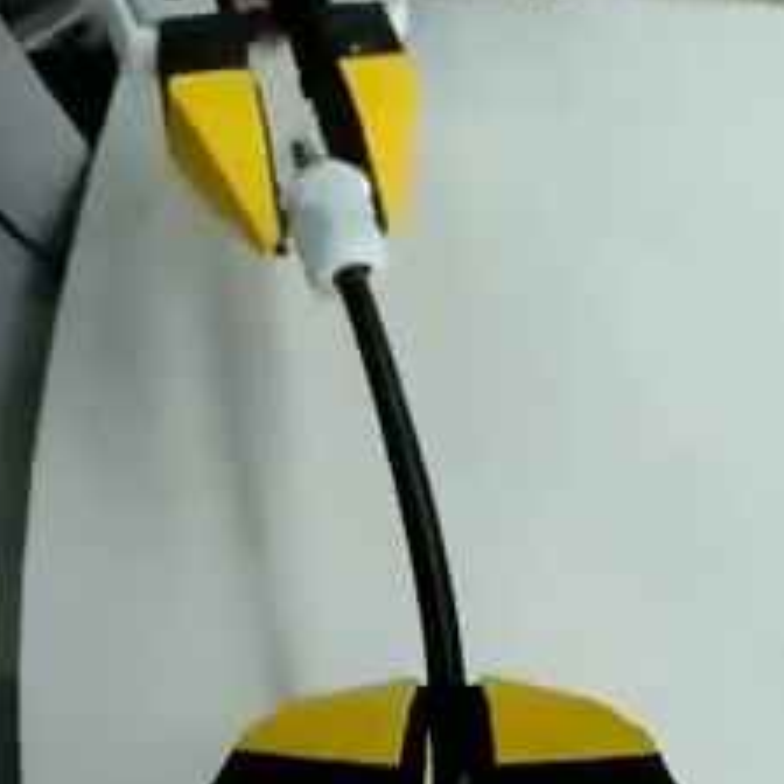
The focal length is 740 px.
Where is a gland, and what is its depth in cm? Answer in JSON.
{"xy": [330, 236], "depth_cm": 15.9}
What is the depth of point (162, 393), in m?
0.268
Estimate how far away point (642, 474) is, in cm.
24.8
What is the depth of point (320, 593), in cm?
21.3
